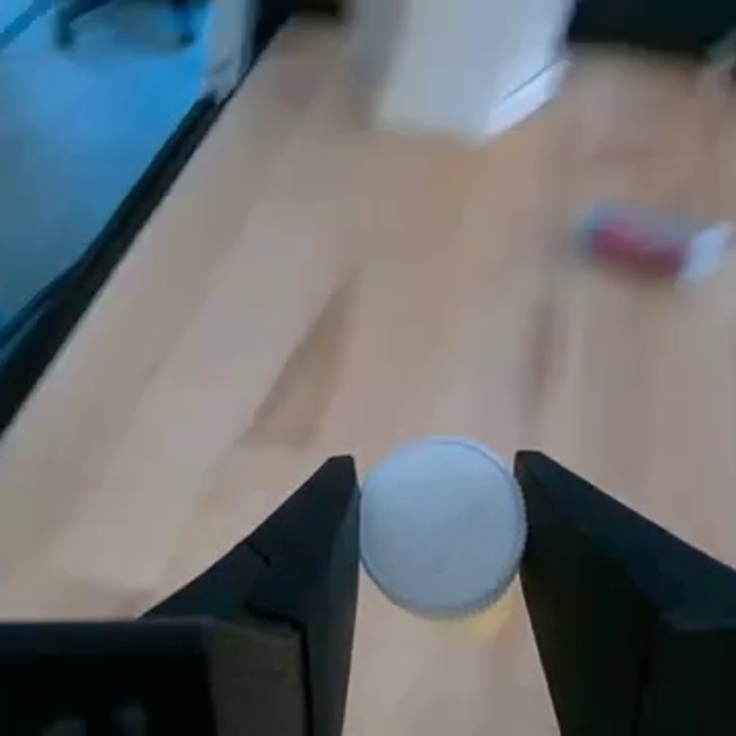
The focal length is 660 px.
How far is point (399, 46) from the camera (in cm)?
35.5
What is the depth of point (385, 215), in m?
0.361
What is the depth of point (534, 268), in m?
0.335
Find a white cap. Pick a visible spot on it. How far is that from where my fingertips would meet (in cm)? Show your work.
Where the fingertips would meet: pixel (442, 482), depth: about 10.9 cm
White cap: pixel (442, 518), depth: about 9.6 cm
Forward = object depth - fingertip depth = 9.6 - 10.9 = -1.3 cm
Right of the fingertips: about -0.1 cm
Down from the fingertips: about 0.3 cm
Total distance = sqrt(forward^2 + right^2 + down^2) = sqrt((-1.3)^2 + (-0.1)^2 + 0.3^2) = 1.3 cm
